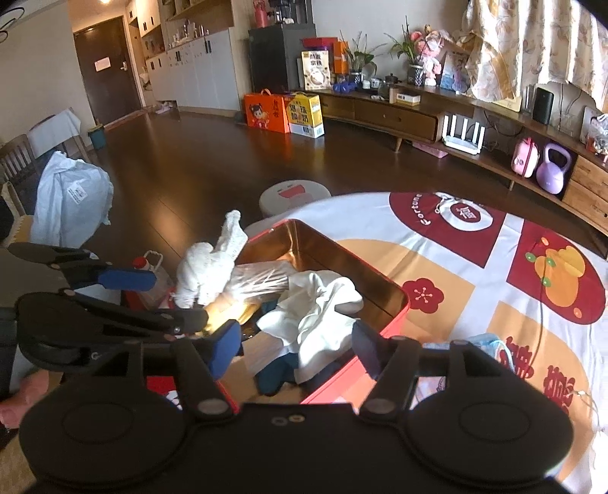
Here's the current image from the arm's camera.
Operator: depth from camera for the red tin @ (399, 315)
Robot: 23 cm
Operator: Which one is closer to the lens, the white towel @ (213, 262) or the patterned tablecloth @ (475, 274), in this image?
Robot: the white towel
Operator: If I'm looking through this camera, how far away is pixel (160, 159)?
Robot: 213 cm
Operator: Using depth, how far is the white towel @ (213, 262) from the red tin @ (399, 315)?
Robot: 17 cm
Operator: How much farther into the scene does pixel (191, 45) lie than pixel (251, 325)?
Robot: 209 cm
Operator: Find the distance between pixel (200, 59) and the camera.
Robot: 242 cm
Operator: camera to pixel (301, 128) distance pls
Robot: 196 cm
Operator: Report the point-to-point distance between the patterned tablecloth @ (475, 274) and pixel (160, 159).
Robot: 246 cm
